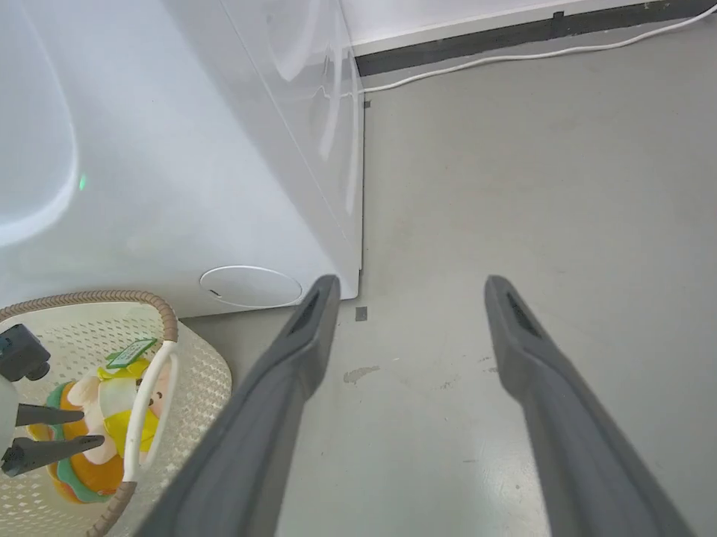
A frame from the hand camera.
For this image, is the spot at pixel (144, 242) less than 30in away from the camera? yes
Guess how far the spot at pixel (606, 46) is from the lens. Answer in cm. ~61cm
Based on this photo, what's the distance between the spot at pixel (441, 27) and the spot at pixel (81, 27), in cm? ~65cm
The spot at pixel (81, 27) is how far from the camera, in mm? ~196mm
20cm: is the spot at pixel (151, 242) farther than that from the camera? yes
